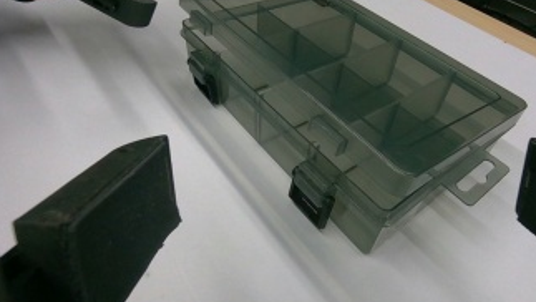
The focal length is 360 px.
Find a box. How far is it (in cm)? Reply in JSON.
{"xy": [377, 120], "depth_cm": 20.6}
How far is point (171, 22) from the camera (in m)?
0.330
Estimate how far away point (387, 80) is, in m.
0.294
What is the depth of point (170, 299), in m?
0.157
